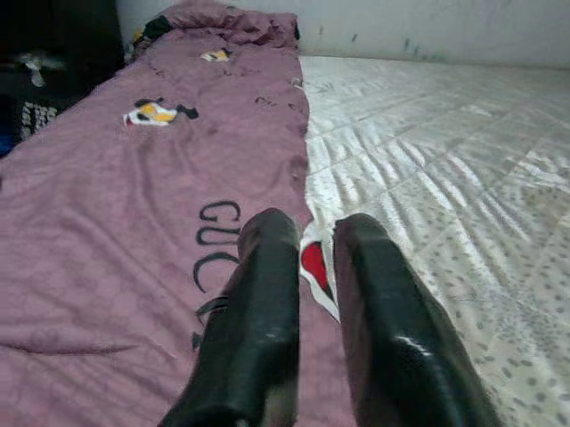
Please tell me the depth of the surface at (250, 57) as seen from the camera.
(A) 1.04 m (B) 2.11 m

A

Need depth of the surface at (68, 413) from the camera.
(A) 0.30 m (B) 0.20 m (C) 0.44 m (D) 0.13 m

B

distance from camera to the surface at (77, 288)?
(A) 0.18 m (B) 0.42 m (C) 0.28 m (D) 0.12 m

C

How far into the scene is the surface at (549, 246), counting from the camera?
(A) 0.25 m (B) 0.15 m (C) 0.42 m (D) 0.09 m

C

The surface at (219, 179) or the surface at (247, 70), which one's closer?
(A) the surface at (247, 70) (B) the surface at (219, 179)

B

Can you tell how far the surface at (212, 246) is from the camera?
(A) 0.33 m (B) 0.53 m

A

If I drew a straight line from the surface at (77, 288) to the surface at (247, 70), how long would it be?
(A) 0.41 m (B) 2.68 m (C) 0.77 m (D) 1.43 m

C

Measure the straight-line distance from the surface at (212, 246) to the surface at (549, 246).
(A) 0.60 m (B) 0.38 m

B

